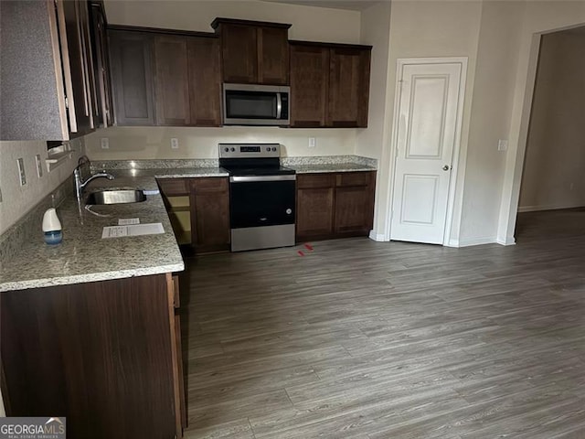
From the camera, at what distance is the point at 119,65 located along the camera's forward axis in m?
3.85

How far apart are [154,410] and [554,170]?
734cm

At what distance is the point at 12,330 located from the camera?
4.68ft

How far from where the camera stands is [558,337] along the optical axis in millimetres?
2750

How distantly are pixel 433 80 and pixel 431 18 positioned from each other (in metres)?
0.64

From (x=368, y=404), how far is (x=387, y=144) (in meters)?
3.26

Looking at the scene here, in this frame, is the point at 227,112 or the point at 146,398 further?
the point at 227,112

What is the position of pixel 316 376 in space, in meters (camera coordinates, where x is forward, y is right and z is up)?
(2.31, 0.14, -0.90)

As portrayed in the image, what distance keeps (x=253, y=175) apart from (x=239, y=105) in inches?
30.0

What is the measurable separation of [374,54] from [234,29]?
167 centimetres

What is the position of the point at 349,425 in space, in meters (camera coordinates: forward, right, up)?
(1.94, 0.28, -1.00)

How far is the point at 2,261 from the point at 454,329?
2685mm

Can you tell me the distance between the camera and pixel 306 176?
4594mm

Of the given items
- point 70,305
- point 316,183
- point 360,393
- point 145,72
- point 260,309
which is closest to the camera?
point 70,305

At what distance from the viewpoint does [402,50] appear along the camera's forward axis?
14.5 feet

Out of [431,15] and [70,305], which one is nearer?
[70,305]

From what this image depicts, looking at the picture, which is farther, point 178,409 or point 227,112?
point 227,112

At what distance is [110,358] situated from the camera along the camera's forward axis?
1.58m

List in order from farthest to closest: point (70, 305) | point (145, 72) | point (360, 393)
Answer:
1. point (145, 72)
2. point (360, 393)
3. point (70, 305)

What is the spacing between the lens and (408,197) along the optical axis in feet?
15.7

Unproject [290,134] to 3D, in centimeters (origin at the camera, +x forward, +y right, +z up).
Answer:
(498, -3, 105)

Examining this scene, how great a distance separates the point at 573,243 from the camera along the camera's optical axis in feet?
16.2

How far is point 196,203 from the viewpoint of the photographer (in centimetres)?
417
